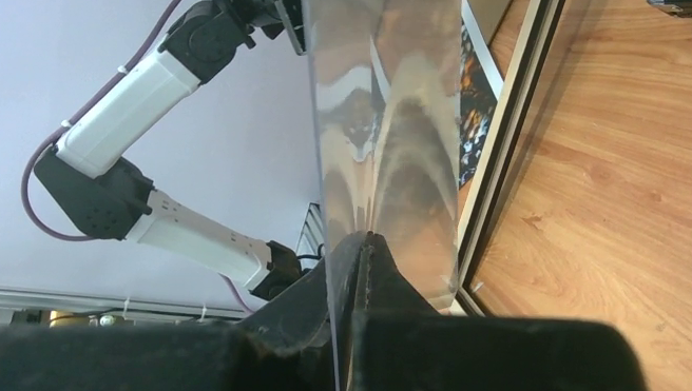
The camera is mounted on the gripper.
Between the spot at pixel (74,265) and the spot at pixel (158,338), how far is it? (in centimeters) 106.4 centimeters
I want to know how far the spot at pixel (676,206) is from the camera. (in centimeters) 27.5 centimeters
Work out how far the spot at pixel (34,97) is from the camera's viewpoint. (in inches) 32.4 inches
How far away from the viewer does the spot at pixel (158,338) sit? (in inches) 1.4 inches
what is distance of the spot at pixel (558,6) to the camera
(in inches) 14.1 inches
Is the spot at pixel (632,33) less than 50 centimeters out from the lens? Yep
